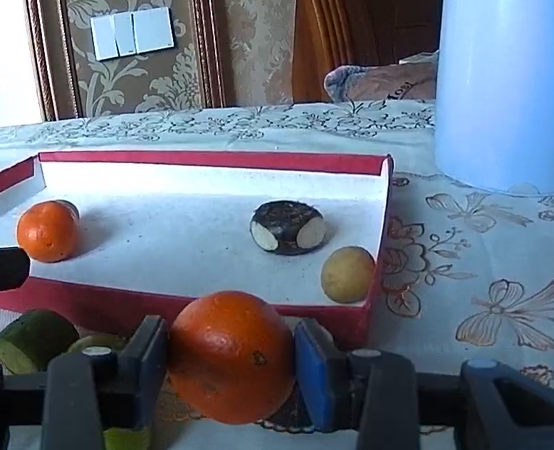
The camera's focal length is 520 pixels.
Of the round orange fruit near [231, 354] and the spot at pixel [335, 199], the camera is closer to the round orange fruit near [231, 354].
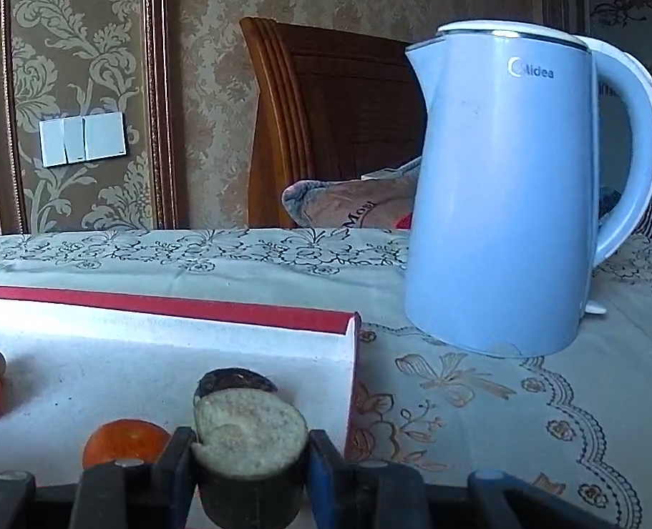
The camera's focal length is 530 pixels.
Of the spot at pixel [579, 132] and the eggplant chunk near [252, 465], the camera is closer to the eggplant chunk near [252, 465].
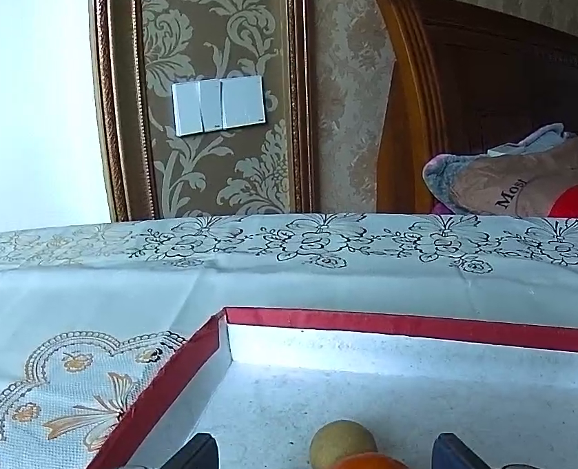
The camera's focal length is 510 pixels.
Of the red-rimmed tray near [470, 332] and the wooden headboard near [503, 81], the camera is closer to the red-rimmed tray.
